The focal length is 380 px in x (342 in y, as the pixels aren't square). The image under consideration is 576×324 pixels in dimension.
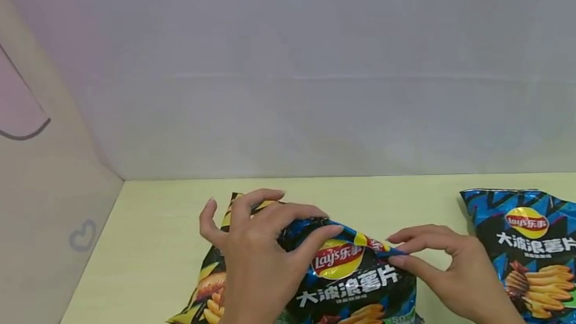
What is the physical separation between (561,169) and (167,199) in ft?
2.130

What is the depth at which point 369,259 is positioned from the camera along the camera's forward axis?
15.31 inches

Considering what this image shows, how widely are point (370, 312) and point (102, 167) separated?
482 millimetres

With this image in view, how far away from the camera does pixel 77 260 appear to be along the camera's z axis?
0.572 m

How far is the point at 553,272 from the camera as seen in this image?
432 mm

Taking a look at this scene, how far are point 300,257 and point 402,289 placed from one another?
0.146m

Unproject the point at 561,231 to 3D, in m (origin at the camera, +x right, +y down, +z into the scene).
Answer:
(0.375, 0.104, 0.474)

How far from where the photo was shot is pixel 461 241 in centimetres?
35.0

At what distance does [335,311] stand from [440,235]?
146 millimetres

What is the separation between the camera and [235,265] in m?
0.323

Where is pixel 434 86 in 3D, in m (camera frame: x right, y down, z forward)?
(0.222, -0.127, 0.566)

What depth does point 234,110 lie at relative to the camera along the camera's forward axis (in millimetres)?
613

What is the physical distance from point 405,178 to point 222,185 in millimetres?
312

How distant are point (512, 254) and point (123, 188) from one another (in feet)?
2.033

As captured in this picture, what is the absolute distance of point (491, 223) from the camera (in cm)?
49.6

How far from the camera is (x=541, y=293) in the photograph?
1.341 feet

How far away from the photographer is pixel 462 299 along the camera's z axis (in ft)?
1.084

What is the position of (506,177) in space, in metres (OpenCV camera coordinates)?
(0.355, 0.026, 0.580)
